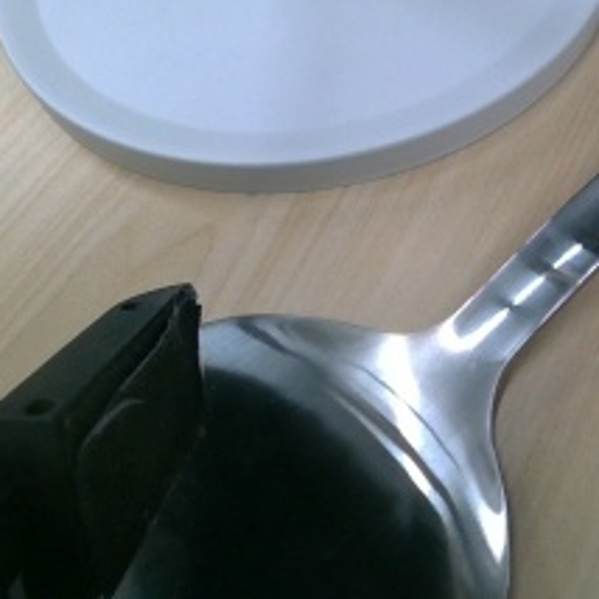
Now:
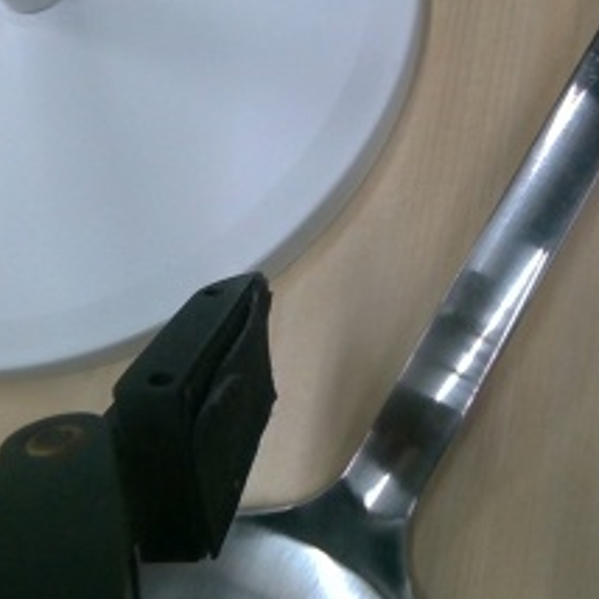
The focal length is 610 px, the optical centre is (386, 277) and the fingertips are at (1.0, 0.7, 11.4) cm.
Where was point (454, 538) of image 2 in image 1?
[541, 408]
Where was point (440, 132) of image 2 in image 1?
out of view
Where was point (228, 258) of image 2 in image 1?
[390, 128]
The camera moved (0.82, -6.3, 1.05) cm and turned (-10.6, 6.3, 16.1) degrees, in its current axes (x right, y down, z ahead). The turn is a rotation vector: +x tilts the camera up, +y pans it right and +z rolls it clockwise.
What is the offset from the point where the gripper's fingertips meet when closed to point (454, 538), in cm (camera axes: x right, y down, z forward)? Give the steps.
Match in image 1: (541, 408)
Lens distortion: small
With the camera's turn undone = (541, 408) rotated by (10.6, -6.3, -16.1) degrees = (483, 256)
Parallax in y = 256 - 538 = -282 px
Pixels from centre = 256 - 277 = -21 px
Depth = (focal length * move down - pixels from centre * move ahead) / parallax = (610 * (-6.3) - (-21) * 1.05) / (-282) = (-3843 - (-22.05)) / (-282) = -3820.95 / (-282) = 13.5 cm
Right of the camera = (x - centre x) * depth / focal length = (454 - 386) * 13.5 / 610 = 1.5 cm
Down from the camera = (y - centre y) * depth / focal length = (538 - 277) * 13.5 / 610 = 5.8 cm
Offset = (right, down, depth) - fingertips = (1.5, 5.8, 13.5) - (1.0, 0.7, 11.4) = (0.5, 5.1, 2.1) cm
If I closed now, would that point be between the fingertips? no
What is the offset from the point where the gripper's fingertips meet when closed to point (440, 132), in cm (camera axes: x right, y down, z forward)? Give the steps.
Match in image 1: out of view, so can't triangulate
Depth ≈ 15.9 cm
Right of the camera = (x - centre x) * depth / focal length = (440 - 386) * 15.9 / 610 = 1.4 cm
Down from the camera = (y - centre y) * depth / focal length = (132 - 277) * 15.9 / 610 = -3.8 cm
Offset = (right, down, depth) - fingertips = (1.4, -3.8, 15.9) - (1.0, 0.7, 11.4) = (0.4, -4.5, 4.5) cm
If I closed now, would that point be between the fingertips? no
